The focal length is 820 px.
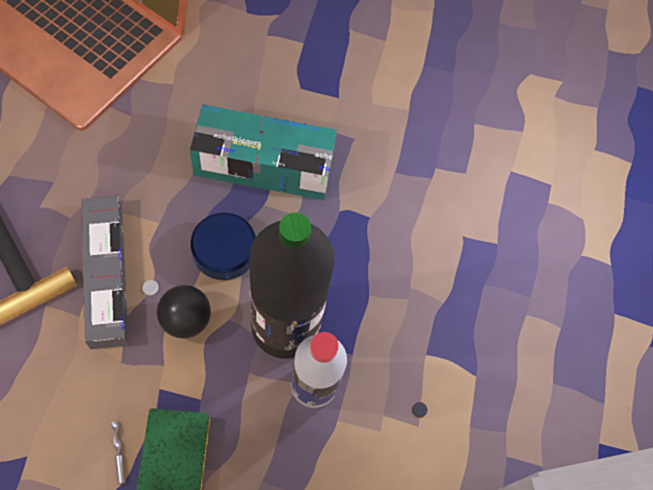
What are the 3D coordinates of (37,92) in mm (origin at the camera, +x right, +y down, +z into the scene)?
(-405, -213, 1151)

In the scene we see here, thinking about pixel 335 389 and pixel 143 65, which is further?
pixel 143 65

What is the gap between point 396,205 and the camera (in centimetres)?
113.8

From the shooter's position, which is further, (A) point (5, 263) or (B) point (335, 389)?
(A) point (5, 263)

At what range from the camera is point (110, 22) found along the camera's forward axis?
3.951ft

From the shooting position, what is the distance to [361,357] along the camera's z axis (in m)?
1.049

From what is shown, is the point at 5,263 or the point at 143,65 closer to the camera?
the point at 5,263

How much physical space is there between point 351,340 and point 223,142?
0.307 metres

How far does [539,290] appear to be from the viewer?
1.104 m

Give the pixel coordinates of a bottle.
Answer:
[318, 369]

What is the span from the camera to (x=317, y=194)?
112.0 cm

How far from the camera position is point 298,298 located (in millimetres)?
831

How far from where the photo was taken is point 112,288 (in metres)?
1.021

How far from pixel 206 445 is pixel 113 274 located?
24.2cm

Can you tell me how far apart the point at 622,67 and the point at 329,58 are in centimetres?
45.1

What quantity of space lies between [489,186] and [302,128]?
28.0 centimetres

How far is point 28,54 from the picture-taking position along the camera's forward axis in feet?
3.850

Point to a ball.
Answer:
(184, 311)

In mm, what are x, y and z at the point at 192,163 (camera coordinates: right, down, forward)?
(-179, -109, 1099)
